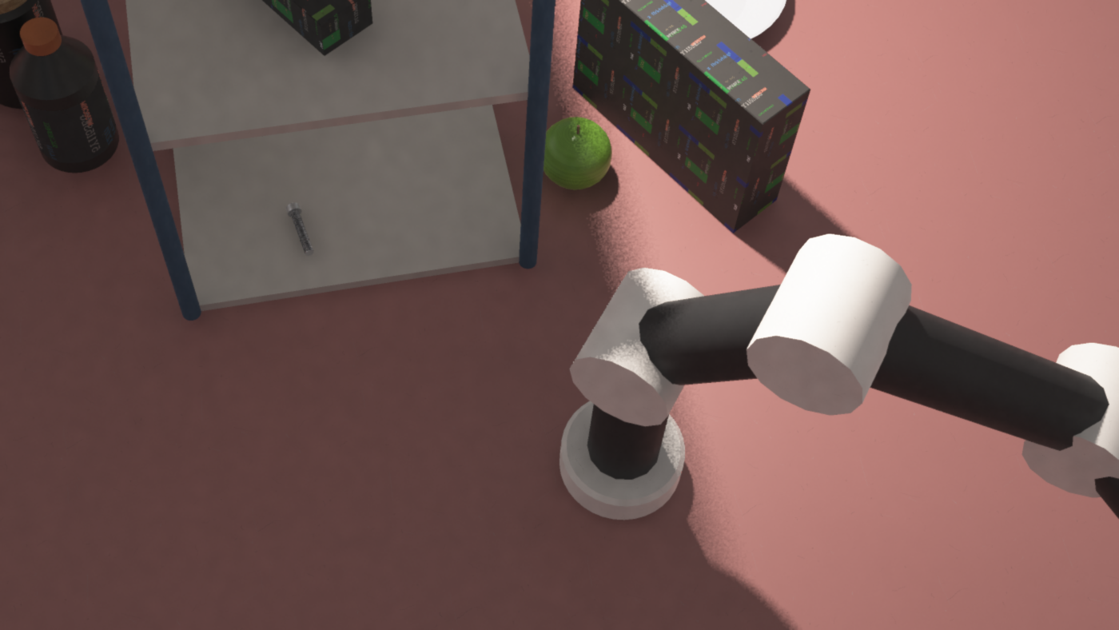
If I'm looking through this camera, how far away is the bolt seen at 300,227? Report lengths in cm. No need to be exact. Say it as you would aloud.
One hundred thirty-one centimetres.

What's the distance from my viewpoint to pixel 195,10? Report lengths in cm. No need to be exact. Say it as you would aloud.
One hundred fourteen centimetres.

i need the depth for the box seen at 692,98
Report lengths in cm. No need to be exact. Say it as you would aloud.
One hundred twenty-seven centimetres.

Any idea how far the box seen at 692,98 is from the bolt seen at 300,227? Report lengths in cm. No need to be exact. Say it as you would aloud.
Thirty-five centimetres.

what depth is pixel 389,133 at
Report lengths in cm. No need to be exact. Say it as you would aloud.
One hundred thirty-seven centimetres.

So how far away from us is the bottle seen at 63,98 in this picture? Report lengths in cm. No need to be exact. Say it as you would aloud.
One hundred twenty-six centimetres.

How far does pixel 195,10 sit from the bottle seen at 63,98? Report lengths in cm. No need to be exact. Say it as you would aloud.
Nineteen centimetres.

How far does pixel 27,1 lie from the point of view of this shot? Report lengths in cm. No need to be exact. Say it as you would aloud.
One hundred twenty-eight centimetres.

